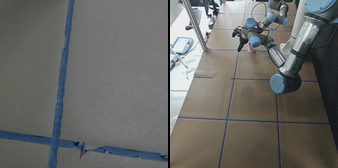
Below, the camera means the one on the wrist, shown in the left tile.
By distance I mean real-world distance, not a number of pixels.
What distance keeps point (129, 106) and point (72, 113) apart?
79 mm

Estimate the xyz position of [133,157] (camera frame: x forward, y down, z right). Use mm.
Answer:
(350, 86, 57)

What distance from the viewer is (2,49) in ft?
1.407

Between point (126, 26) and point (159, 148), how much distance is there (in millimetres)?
226

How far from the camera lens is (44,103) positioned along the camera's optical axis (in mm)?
378

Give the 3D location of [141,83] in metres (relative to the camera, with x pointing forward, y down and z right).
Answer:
(0.425, -0.001, 0.081)

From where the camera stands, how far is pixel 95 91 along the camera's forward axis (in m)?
0.404

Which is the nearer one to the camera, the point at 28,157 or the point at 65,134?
the point at 28,157

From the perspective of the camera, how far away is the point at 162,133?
0.378 m

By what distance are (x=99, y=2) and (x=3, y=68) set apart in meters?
0.235

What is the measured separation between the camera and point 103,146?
0.352 m

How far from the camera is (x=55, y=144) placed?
1.126 feet

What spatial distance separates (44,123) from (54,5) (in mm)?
246

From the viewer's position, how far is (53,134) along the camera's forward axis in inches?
13.82

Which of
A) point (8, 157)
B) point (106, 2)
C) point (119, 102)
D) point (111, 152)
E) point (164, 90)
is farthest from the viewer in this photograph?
point (106, 2)

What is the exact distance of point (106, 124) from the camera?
373 mm

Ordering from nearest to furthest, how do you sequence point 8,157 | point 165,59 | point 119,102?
point 8,157 < point 119,102 < point 165,59

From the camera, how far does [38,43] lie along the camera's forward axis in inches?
17.62

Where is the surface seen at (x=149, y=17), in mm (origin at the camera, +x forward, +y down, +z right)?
(526, -118, 115)

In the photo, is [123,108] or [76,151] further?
[123,108]

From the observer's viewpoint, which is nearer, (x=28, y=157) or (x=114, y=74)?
(x=28, y=157)

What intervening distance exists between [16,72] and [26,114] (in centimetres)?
7.2

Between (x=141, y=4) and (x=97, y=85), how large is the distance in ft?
0.726
